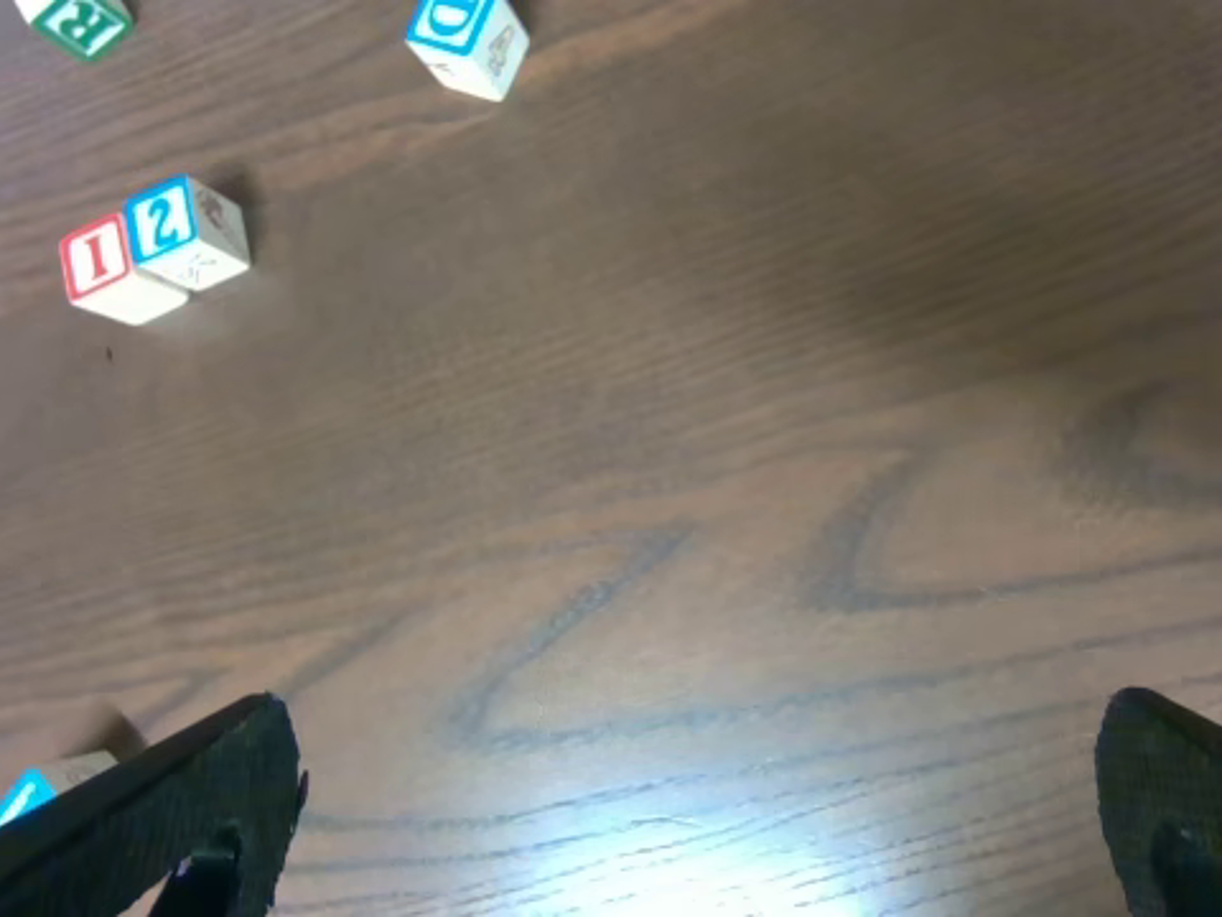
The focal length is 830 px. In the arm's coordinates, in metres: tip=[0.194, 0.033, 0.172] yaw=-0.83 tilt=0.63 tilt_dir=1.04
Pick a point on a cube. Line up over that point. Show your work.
Cube: pixel (187, 220)
Where the gripper would land: (807, 656)
Offset right in the image ~ -0.228 m
Offset up in the image ~ 0.158 m
Image right, in the arm's axes = (cos(yaw), sin(yaw)) = (cos(-0.83), sin(-0.83)) = (0.675, -0.738)
Image up, in the arm's axes = (-sin(yaw), cos(yaw)) = (0.738, 0.675)
Move = offset right * image right + offset up * image up = -0.228 * (0.675, -0.738) + 0.158 * (0.738, 0.675) = (-0.037, 0.275) m
Target = tip + move = (0.194, 0.033) + (-0.037, 0.275) = (0.157, 0.308) m
Distance to move = sqrt((-0.037)**2 + 0.275**2) = 0.277 m
Already lined up (within 0.02 m)? 0.277 >= 0.02, so no
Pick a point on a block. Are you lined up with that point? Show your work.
Block: pixel (113, 289)
Where the gripper would land: (807, 656)
Offset right in the image ~ -0.264 m
Offset up in the image ~ 0.135 m
Image right, in the arm's axes = (cos(yaw), sin(yaw)) = (cos(-0.83), sin(-0.83)) = (0.675, -0.738)
Image up, in the arm's axes = (-sin(yaw), cos(yaw)) = (0.738, 0.675)
Move = offset right * image right + offset up * image up = -0.264 * (0.675, -0.738) + 0.135 * (0.738, 0.675) = (-0.079, 0.286) m
Target = tip + move = (0.194, 0.033) + (-0.079, 0.286) = (0.115, 0.319) m
Distance to move = sqrt((-0.079)**2 + 0.286**2) = 0.297 m
Lined up (within 0.02 m)? 0.297 >= 0.02, so no
